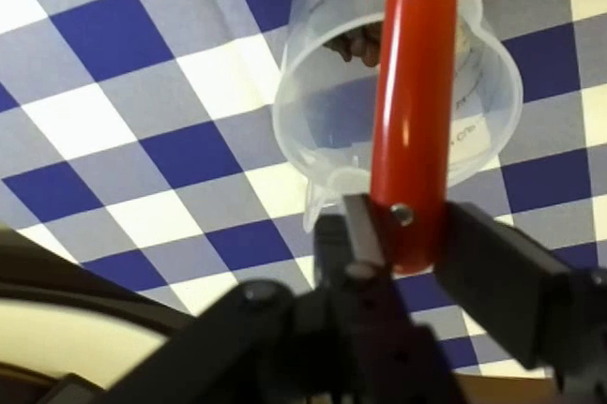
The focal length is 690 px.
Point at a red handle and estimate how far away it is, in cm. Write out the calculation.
Pixel: (410, 156)
Edge pixels: (380, 74), (452, 78)
Apparent size = √((452 - 380)² + (78 - 74)²) = 72 px
Real size ≈ 1.6 cm
Distance = focal length · real size / apparent size = 690 · 1.6 / 72 = 15.3 cm
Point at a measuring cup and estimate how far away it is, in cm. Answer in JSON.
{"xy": [318, 90], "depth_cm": 34.0}
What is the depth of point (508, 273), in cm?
13.0
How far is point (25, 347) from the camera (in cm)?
87.8
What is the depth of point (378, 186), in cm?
16.2
